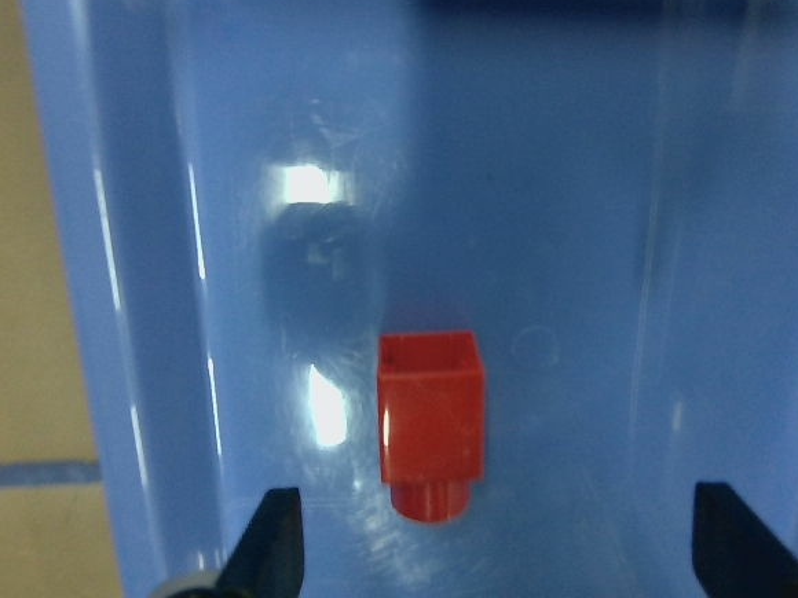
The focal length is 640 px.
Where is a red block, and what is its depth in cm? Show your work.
Position in the image: (429, 381)
Opposite edges: (430, 333), (430, 521)
Apparent size = 521 − 333 = 188 px
Physical size ≈ 6.0 cm
Depth = focal length × physical size ÷ apparent size = 640 × 6.0 ÷ 188 = 20.4 cm
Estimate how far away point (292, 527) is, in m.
0.137
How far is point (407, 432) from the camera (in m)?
0.190
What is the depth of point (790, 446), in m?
0.242
